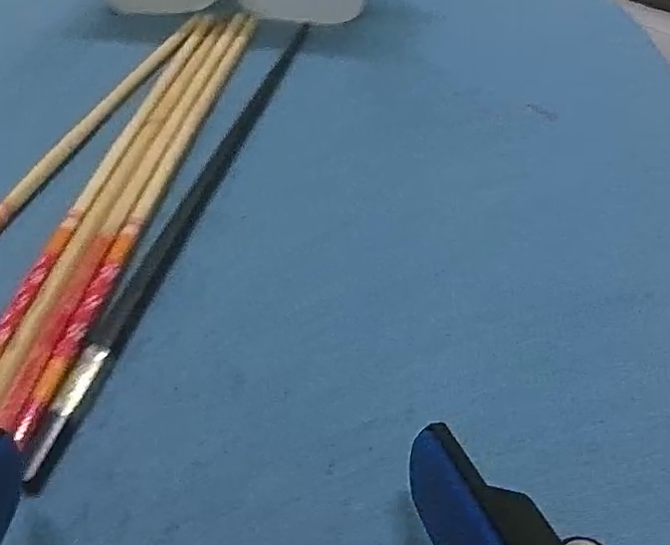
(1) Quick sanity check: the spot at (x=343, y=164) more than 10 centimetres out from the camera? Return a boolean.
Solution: True
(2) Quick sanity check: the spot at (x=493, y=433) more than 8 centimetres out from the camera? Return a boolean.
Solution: True
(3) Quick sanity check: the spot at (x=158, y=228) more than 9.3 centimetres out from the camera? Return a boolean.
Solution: True
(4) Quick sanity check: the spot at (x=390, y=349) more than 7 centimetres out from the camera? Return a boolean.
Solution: True
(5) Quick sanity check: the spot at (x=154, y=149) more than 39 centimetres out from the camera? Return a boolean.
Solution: False
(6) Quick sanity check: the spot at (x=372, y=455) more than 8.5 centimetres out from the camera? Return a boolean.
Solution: True
